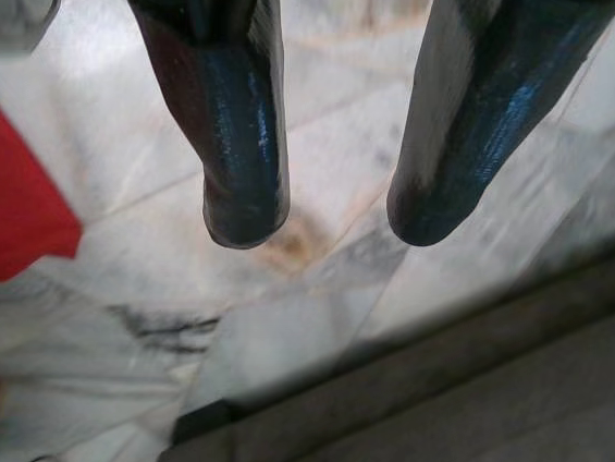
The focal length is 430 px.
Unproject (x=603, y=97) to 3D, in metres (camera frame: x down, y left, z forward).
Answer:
(-0.237, -0.525, 0.756)

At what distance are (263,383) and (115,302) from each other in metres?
0.355

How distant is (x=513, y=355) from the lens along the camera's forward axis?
771mm

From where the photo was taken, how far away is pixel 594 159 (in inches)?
31.76

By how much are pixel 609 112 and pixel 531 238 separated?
0.264m

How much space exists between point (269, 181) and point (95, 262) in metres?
0.729

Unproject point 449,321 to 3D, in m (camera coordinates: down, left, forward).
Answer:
(0.198, -0.306, 0.931)

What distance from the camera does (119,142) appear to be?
608mm

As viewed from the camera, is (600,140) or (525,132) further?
(600,140)

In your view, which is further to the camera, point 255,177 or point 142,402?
point 142,402

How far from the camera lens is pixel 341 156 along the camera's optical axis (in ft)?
2.253

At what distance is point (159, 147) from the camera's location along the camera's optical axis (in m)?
0.623

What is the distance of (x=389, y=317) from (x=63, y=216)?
24.67 inches

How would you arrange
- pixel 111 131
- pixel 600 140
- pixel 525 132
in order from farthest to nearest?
pixel 600 140, pixel 111 131, pixel 525 132

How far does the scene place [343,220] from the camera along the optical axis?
29.61 inches

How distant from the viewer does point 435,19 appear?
7.5cm

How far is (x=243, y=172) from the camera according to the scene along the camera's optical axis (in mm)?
66

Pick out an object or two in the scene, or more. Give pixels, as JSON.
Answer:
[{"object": "pillow", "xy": [1, 204]}]
